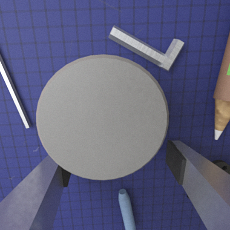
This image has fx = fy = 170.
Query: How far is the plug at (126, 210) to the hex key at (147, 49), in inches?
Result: 4.5 inches
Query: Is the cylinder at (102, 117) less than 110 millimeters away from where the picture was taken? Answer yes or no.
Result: yes
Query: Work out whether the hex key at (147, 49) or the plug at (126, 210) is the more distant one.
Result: the plug
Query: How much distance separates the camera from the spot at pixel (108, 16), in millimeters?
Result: 98 millimeters
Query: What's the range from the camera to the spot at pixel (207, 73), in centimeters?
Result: 11.3 centimeters
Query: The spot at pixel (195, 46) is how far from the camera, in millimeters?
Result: 108 millimeters
